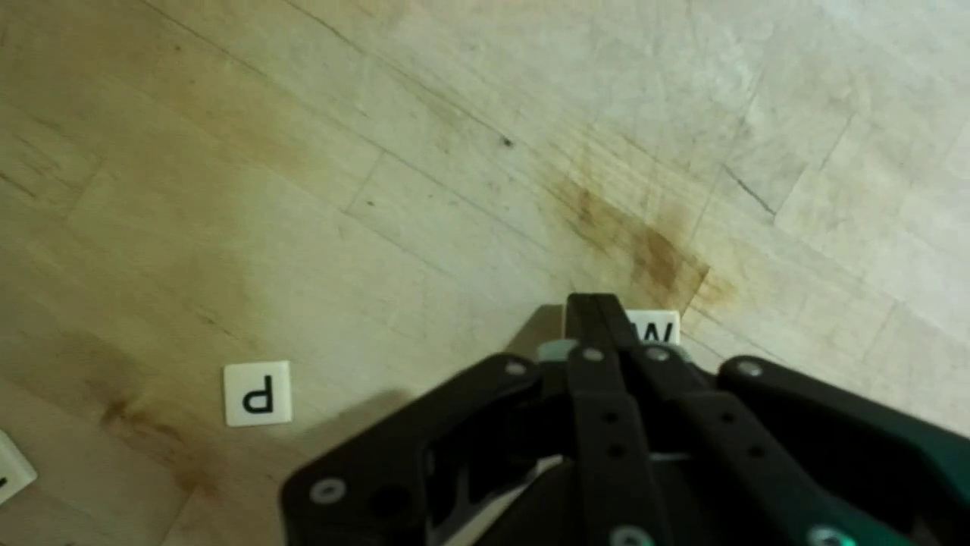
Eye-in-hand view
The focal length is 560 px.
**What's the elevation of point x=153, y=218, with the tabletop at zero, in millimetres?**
It's 0mm up.

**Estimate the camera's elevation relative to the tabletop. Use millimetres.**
It's 175mm up.

